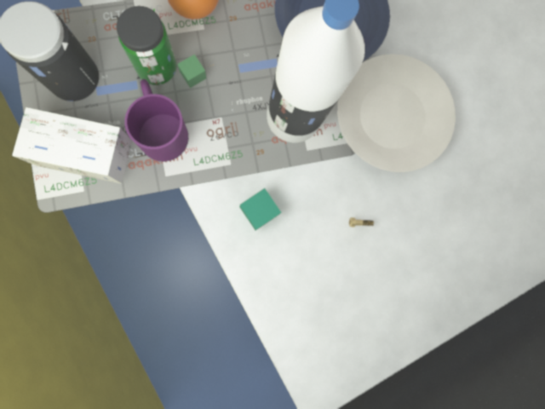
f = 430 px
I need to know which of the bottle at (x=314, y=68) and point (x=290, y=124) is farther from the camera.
point (x=290, y=124)
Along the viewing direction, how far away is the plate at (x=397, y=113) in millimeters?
694 mm
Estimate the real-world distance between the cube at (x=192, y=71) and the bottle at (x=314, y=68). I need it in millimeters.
278 mm
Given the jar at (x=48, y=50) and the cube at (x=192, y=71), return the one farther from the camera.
the cube
